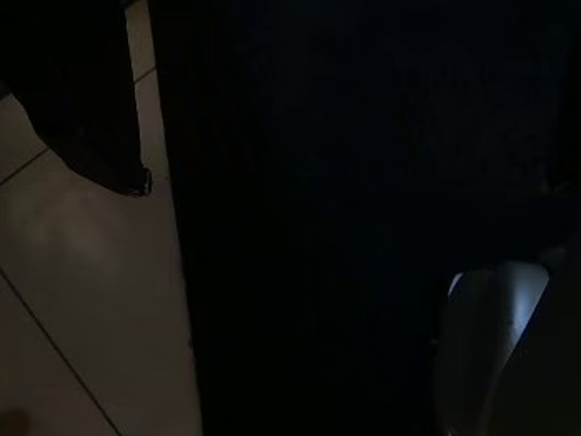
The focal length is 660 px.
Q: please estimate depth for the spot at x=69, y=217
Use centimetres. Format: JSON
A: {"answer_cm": 71.7}
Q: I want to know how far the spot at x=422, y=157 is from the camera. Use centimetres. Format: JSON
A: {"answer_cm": 69.5}
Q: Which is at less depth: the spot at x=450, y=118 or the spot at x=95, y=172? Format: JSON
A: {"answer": "spot at x=95, y=172"}
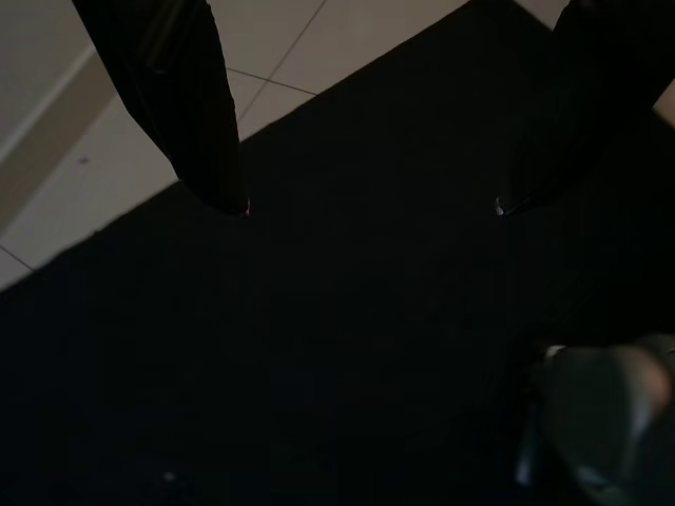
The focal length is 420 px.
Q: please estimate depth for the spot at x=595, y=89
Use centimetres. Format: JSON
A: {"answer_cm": 7.2}
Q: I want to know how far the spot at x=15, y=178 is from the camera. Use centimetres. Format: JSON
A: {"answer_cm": 83.9}
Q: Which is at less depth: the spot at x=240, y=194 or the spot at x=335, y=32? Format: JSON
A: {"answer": "spot at x=240, y=194"}
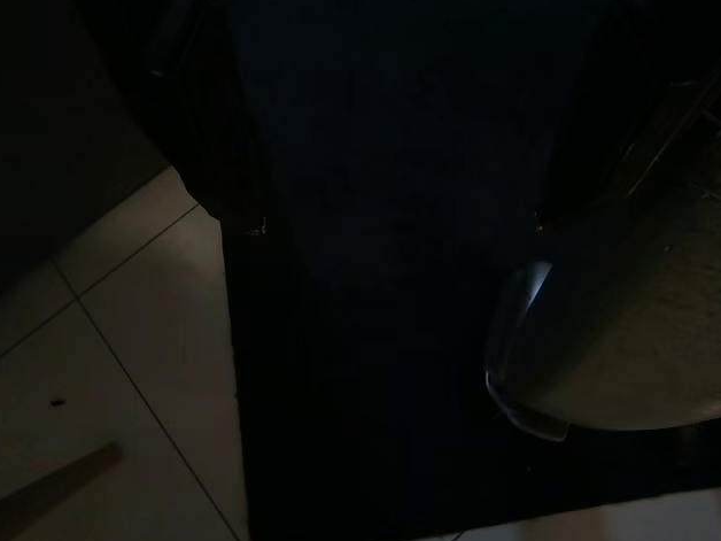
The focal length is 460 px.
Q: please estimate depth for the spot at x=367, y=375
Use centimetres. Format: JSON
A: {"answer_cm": 62.1}
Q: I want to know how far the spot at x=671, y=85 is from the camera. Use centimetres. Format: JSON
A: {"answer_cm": 6.7}
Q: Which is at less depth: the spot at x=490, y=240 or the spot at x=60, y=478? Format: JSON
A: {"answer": "spot at x=60, y=478"}
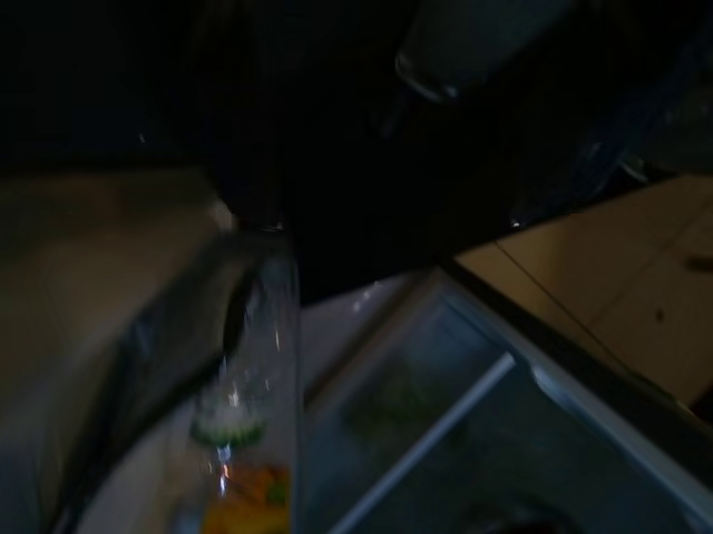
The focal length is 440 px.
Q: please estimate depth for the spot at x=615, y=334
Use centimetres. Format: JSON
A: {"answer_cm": 88.3}
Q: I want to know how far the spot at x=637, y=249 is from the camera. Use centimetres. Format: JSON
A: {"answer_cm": 85.1}
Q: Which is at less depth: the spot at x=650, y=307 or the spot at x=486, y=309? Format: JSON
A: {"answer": "spot at x=486, y=309"}
